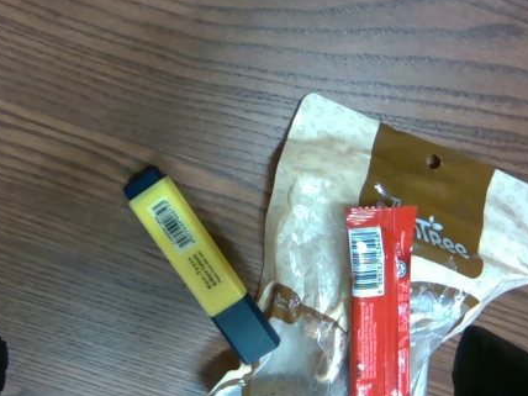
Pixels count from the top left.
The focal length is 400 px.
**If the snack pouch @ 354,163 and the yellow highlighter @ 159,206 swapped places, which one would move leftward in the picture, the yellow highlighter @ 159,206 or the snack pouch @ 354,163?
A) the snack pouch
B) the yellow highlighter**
A

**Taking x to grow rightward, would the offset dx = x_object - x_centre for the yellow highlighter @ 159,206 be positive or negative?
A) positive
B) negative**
B

